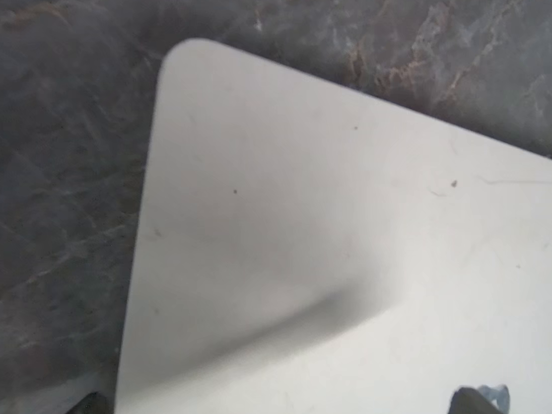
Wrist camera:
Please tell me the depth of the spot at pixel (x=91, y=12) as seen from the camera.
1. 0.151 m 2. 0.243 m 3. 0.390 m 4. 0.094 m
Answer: 4
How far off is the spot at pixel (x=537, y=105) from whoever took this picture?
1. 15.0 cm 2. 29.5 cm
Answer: 1
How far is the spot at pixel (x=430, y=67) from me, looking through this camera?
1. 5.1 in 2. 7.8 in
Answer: 1
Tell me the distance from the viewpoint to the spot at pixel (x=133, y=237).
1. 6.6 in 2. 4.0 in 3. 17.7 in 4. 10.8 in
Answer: 2
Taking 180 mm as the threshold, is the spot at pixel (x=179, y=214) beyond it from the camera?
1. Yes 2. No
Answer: 2
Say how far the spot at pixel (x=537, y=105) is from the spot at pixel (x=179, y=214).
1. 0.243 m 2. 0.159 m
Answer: 2
